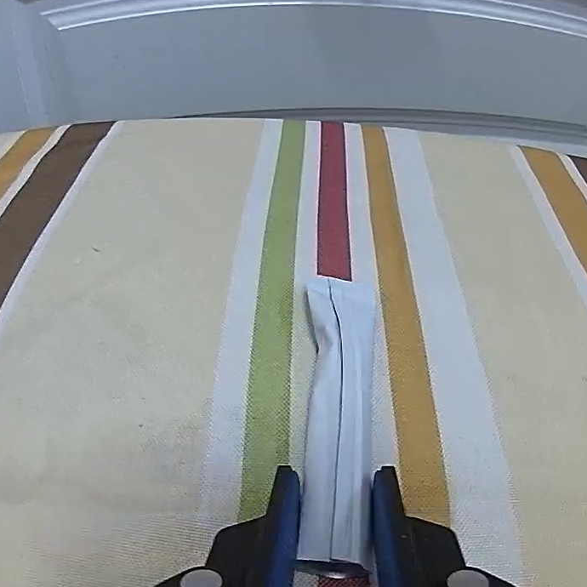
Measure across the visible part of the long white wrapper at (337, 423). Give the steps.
Real size ~ 1.6 cm
Opposite edges: (307, 423), (370, 425)
Apparent size = sqrt((370 - 307)**2 + (425 - 423)**2) = 63 px
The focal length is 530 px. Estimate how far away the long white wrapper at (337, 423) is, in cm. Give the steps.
Distance = focal length * real size / apparent size = 530 * 1.6 / 63 = 13.5 cm
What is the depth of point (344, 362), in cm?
14.9
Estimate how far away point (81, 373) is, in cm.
14.6
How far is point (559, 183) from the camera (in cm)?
24.0
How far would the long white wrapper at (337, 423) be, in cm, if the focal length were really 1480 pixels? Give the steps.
Distance = focal length * real size / apparent size = 1480 * 1.6 / 63 = 37.6 cm
